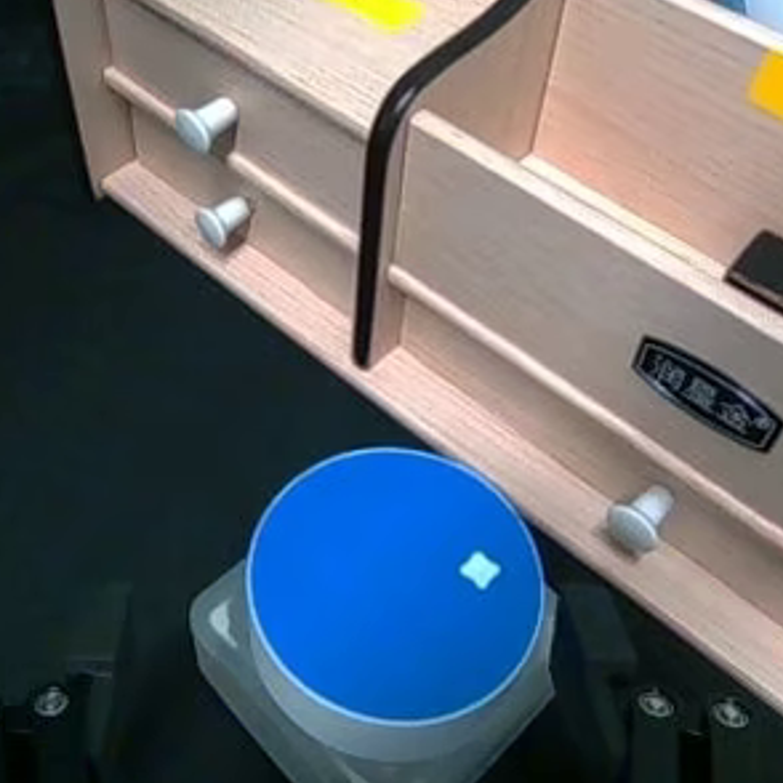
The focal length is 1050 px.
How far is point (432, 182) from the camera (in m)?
0.226
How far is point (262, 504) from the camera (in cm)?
25.9
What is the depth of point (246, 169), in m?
0.278
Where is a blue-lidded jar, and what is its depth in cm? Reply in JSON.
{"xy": [395, 611], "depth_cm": 18.4}
